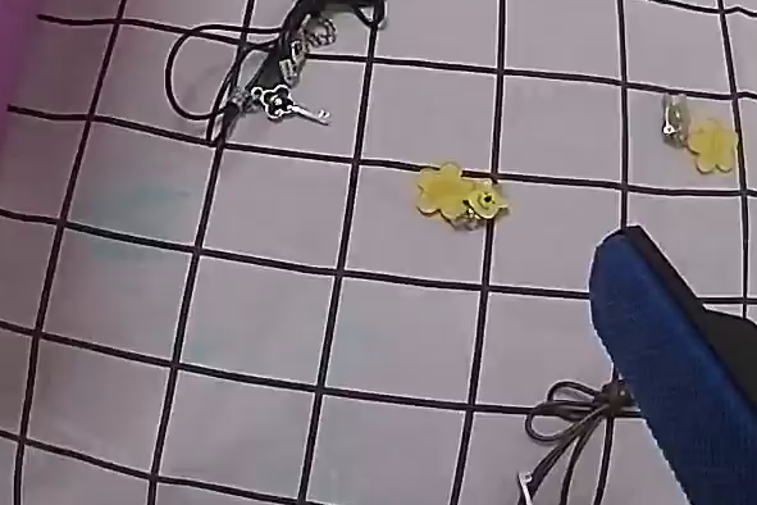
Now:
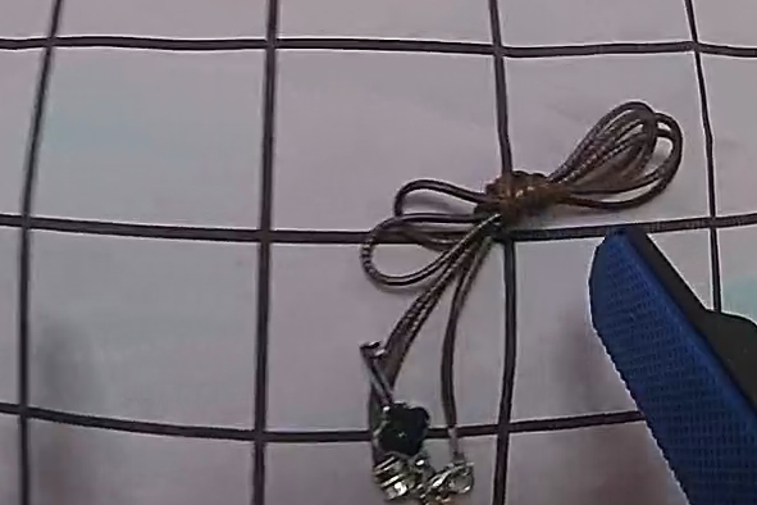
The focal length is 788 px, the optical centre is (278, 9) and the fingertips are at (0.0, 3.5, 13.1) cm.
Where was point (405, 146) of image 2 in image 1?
[560, 361]
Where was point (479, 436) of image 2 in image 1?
out of view
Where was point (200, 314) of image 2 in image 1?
[423, 451]
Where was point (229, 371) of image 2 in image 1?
[436, 484]
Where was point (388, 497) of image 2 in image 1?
out of view
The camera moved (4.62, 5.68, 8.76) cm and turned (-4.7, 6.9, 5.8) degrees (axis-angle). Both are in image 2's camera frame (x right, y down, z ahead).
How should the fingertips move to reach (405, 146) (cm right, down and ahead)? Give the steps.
In image 1: (560, 361)
Lens distortion: too large to triangulate
Depth ≈ 15.3 cm
Right of the camera = (x - centre x) * depth / focal length = (405 - 278) * 15.3 / 788 = 2.5 cm
Down from the camera = (y - centre y) * depth / focal length = (146 - 9) * 15.3 / 788 = 2.7 cm
Offset = (right, down, depth) - fingertips = (2.5, 2.7, 15.3) - (0.0, 3.5, 13.1) = (2.5, -0.8, 2.2) cm
Between the fingers? no
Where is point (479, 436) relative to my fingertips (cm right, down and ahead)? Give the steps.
In image 1: out of view, so can't triangulate
Depth ≈ 13.2 cm
Right of the camera ≈ 3.9 cm
Down from the camera ≈ 8.2 cm
Offset = (right, down, depth) - fingertips = (3.9, 8.2, 13.2) - (0.0, 3.5, 13.1) = (3.9, 4.7, 0.1) cm
Between the fingers? no
